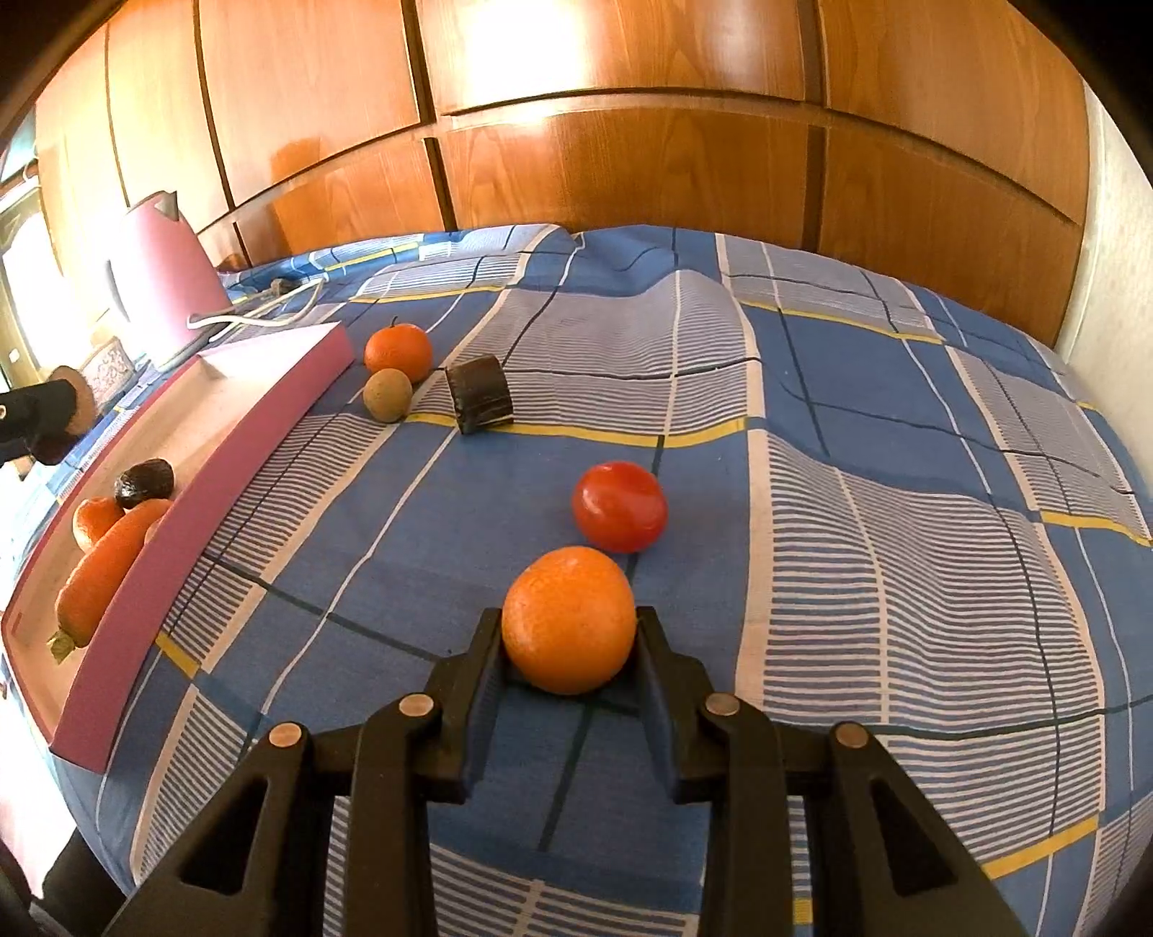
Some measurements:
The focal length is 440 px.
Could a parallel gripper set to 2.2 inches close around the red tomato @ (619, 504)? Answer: yes
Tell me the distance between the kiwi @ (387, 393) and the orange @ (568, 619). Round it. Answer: 6 inches
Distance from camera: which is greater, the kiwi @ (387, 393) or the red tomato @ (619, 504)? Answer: the kiwi
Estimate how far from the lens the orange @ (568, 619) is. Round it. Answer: 4 inches
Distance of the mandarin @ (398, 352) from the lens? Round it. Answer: 8 inches
